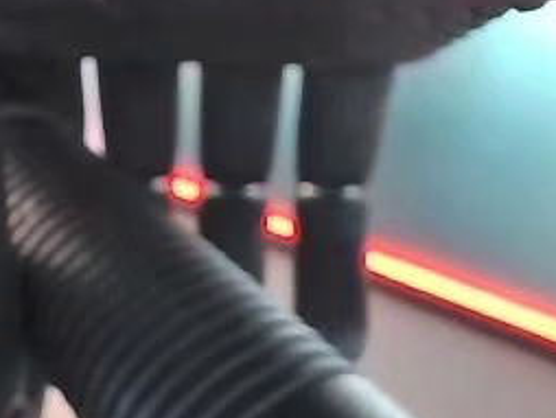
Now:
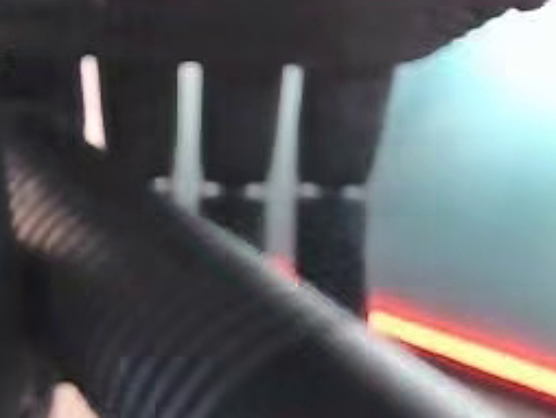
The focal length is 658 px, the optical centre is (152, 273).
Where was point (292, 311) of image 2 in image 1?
on the gripper
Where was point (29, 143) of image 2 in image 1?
on the gripper
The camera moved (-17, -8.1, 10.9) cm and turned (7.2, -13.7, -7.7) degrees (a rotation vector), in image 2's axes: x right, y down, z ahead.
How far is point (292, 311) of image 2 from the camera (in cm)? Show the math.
In image 1: it moves with the camera, so can't triangulate
Estimated depth ≈ 7.3 cm
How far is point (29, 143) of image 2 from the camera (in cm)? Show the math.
In image 1: it moves with the camera, so can't triangulate
Estimated depth ≈ 9.5 cm
